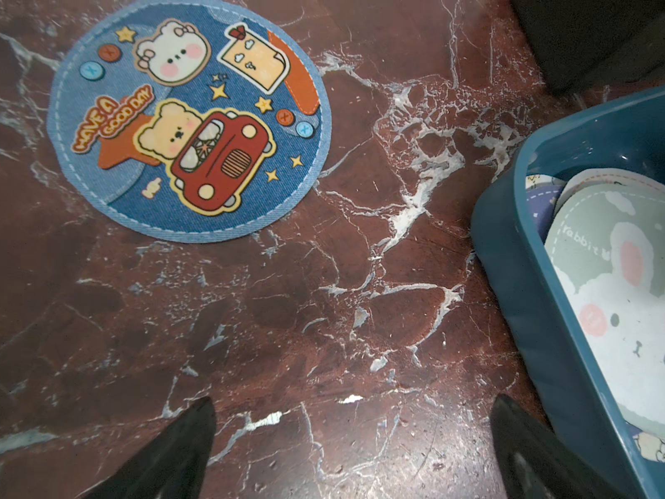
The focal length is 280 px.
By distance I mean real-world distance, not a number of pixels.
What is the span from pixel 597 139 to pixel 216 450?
0.349 metres

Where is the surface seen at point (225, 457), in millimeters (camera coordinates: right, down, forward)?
(-61, 112, 167)

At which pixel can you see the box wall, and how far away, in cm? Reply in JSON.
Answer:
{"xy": [511, 259], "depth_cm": 16.6}

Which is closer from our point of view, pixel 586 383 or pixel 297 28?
pixel 586 383

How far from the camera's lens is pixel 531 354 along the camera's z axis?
0.182m

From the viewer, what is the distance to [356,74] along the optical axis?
235 mm

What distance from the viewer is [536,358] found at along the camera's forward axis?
176mm

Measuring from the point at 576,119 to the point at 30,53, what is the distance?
35.7 centimetres

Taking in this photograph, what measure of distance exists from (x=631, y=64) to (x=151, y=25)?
41.5 cm

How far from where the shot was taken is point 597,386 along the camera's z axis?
0.131 metres

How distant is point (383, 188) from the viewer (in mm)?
217

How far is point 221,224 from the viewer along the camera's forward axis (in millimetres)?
191

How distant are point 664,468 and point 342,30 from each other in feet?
1.372

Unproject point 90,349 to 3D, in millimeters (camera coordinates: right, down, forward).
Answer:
(-136, 53, 168)

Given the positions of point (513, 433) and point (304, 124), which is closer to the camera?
point (513, 433)

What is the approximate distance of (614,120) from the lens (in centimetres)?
19.0

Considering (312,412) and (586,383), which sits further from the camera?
(312,412)

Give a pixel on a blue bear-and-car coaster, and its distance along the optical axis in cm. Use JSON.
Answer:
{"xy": [188, 124], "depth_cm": 20.2}

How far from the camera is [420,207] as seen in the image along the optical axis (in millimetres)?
219
